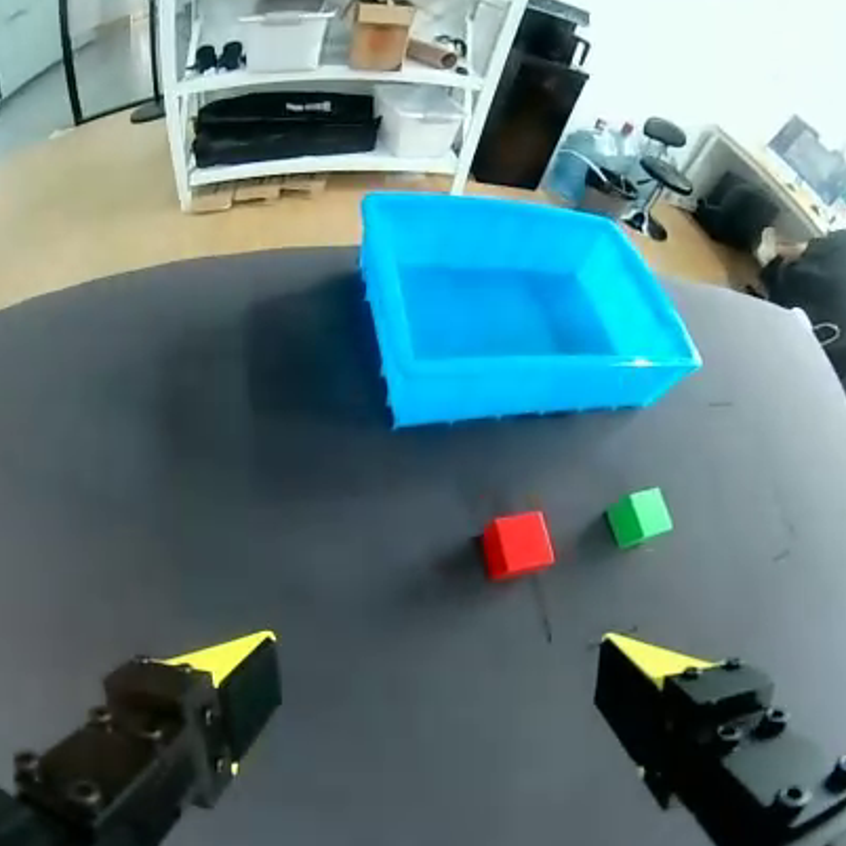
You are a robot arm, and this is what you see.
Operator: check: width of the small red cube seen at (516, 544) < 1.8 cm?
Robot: No
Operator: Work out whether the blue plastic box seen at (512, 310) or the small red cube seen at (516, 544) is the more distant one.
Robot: The blue plastic box is further.
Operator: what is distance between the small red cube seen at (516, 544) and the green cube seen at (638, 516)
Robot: That's roughly 8.9 cm.
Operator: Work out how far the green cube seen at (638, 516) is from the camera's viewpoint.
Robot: About 26.1 cm.
